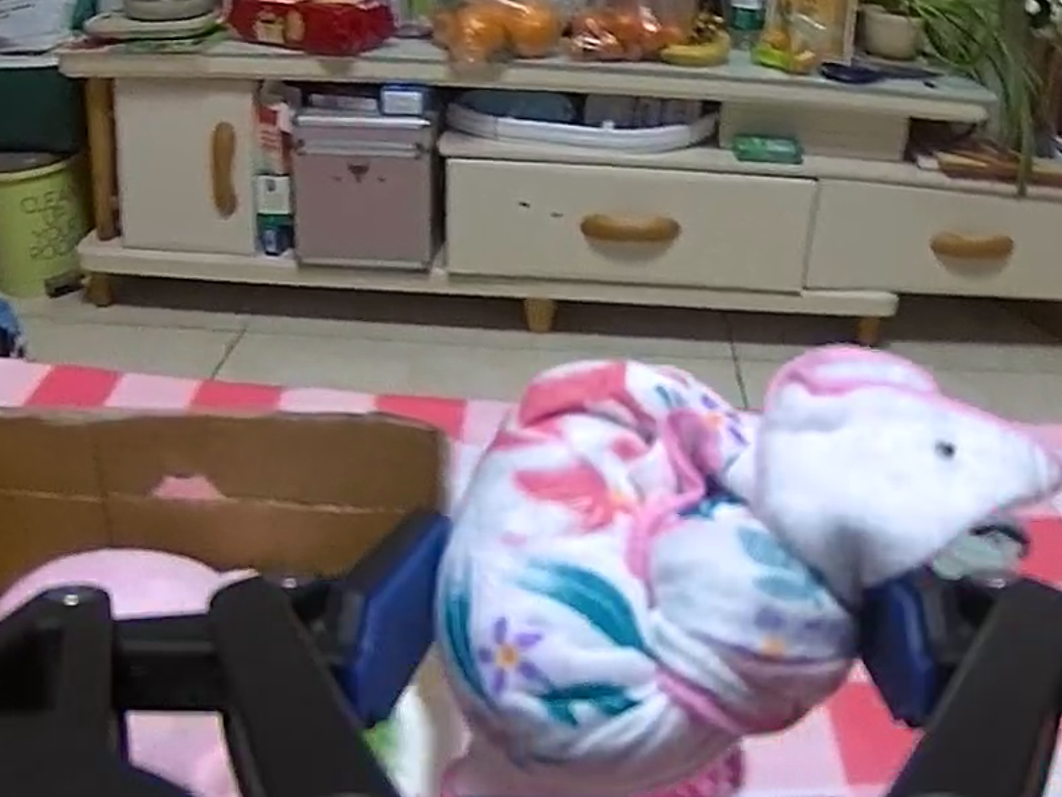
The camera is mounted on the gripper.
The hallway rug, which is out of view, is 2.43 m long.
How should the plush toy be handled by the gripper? Grip its soft body gently yet securely from both sides, avoiding excessive squeezing.
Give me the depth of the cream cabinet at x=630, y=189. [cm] about 137 cm
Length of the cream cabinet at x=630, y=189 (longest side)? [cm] about 52 cm
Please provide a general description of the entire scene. A gripper with black arms and blue pads is positioned around a plush toy with a floral-patterned body, above a checked cloth. An open cardboard box stands to the left, with pink items inside it. In the background, a low cream unit with wooden handles stands on a tiled floor, with fruit, packages and a plant on top.
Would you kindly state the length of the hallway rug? 2.43 m
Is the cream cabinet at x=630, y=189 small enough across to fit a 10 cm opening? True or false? false
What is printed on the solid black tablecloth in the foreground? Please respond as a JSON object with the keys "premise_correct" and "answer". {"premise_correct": false, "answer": "The cloth in the foreground is not solid black; it has a pink, red and white checked pattern."}
